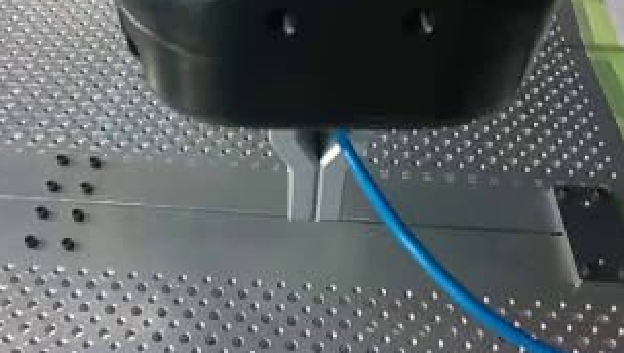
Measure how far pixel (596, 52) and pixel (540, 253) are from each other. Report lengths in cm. 29.8 cm
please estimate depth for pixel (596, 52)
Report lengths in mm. 717 mm
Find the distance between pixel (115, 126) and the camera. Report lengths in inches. 23.4 in
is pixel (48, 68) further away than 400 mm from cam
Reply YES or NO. YES
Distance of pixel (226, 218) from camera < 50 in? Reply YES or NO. YES
